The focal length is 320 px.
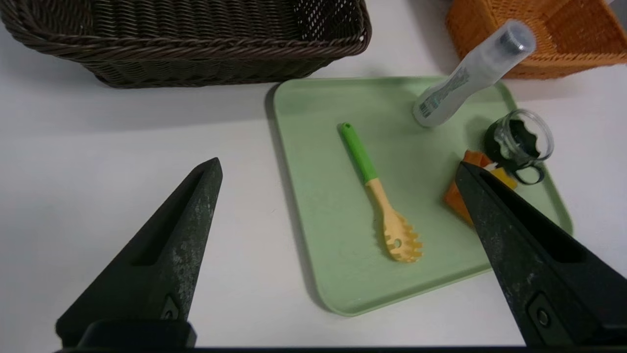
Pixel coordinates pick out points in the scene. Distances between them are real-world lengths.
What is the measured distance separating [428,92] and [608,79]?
498 mm

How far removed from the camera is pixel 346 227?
0.339 meters

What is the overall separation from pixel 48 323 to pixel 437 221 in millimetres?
381

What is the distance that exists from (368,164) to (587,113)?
0.475 meters

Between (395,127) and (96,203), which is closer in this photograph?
(96,203)

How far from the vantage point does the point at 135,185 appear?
0.961 feet

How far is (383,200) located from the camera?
1.142ft

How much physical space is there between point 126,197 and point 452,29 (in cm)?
51.8

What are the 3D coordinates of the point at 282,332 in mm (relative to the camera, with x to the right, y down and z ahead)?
(-28, 139, 286)

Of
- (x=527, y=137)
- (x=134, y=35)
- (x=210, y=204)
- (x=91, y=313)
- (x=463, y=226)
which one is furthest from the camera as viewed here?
(x=527, y=137)

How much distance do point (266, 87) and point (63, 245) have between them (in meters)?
0.251

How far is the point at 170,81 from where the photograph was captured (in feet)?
1.051

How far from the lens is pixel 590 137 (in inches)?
20.89

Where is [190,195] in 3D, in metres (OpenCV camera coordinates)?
(-0.039, 0.005, 0.100)

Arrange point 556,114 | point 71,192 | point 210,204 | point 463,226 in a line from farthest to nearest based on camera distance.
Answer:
point 556,114
point 463,226
point 71,192
point 210,204

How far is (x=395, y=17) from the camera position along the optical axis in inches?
19.27

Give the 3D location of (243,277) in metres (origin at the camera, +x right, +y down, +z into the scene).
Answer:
(-0.064, 0.091, 0.293)

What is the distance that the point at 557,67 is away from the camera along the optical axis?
0.466m

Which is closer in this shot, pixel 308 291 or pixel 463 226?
pixel 308 291

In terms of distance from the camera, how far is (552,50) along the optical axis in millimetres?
569

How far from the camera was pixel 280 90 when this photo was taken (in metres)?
0.368

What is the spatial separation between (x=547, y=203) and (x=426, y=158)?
20.0 cm
